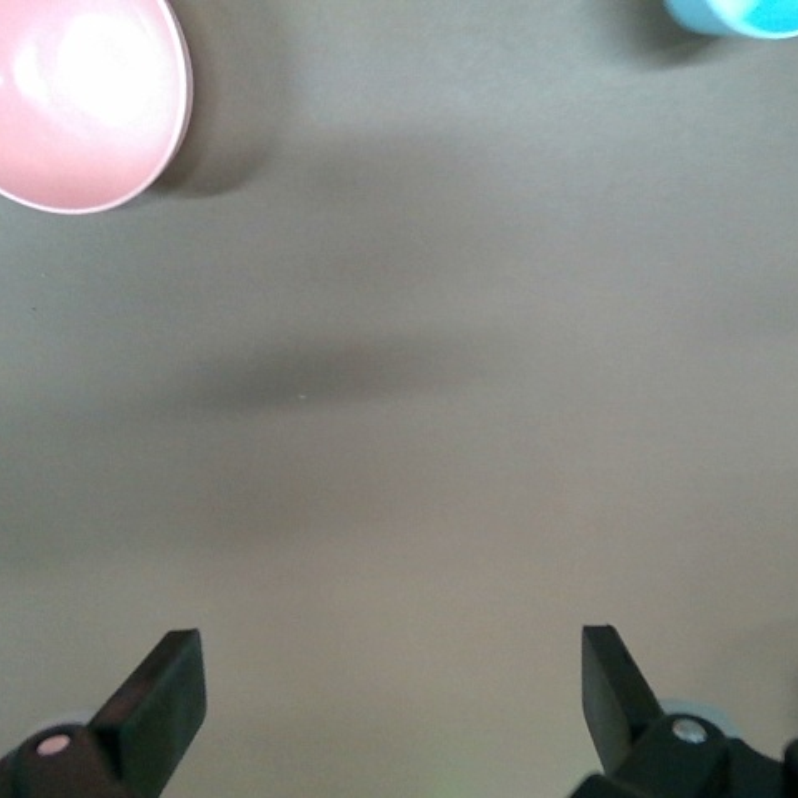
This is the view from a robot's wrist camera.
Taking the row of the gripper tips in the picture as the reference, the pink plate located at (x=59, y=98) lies above it.
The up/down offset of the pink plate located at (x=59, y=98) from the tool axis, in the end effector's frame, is 20 cm up.
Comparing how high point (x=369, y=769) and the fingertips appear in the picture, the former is lower.
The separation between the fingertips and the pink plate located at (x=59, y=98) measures 35 cm.
